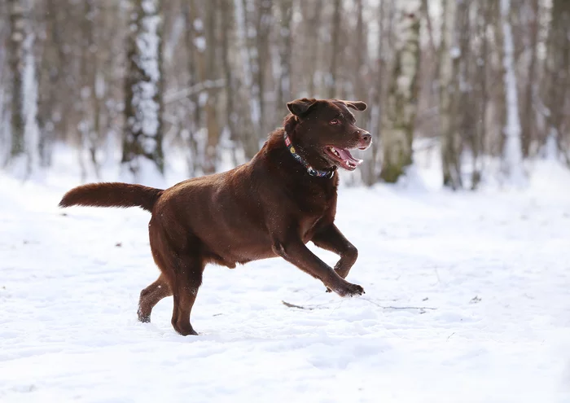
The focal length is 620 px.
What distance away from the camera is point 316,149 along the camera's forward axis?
4262mm

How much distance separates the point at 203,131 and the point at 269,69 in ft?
40.0

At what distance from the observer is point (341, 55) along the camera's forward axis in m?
23.5

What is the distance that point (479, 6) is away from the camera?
1672 centimetres

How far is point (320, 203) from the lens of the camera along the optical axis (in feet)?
13.6

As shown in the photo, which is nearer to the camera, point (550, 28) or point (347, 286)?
point (347, 286)

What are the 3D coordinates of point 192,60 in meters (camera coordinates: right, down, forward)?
(-2.48, -3.78, 16.77)

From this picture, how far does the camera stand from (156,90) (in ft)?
35.5

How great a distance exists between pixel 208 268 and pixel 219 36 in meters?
13.8

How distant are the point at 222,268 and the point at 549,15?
2006cm

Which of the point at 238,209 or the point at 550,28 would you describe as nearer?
the point at 238,209

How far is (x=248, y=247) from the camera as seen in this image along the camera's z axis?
4383mm

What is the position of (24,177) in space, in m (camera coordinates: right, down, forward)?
(-5.66, -0.51, 13.59)

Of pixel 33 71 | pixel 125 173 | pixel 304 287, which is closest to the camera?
pixel 304 287

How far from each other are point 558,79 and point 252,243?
64.5 feet

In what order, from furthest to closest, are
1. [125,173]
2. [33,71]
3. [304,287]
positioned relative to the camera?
[33,71]
[125,173]
[304,287]

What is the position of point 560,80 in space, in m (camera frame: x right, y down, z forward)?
(9.31, -4.10, 21.09)

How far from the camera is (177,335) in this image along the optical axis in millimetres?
4199

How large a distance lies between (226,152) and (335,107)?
26432 millimetres

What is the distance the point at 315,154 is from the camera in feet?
14.0

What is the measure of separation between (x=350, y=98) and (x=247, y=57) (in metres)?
14.0

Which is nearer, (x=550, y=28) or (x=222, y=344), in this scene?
(x=222, y=344)

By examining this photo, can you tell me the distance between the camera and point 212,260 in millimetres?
4543
